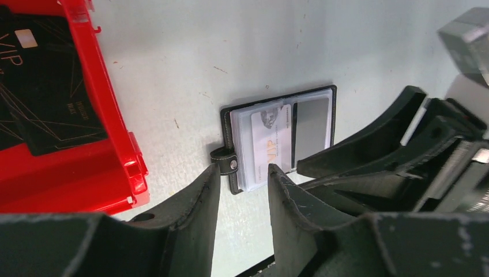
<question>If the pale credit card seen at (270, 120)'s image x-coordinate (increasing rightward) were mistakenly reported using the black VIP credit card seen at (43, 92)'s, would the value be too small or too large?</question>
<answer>Too small</answer>
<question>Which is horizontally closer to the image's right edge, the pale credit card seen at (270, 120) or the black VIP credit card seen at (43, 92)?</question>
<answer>The pale credit card</answer>
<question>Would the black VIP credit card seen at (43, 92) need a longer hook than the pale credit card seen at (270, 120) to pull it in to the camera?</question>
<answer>No</answer>
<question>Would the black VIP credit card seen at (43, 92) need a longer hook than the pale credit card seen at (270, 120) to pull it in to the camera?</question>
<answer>No</answer>
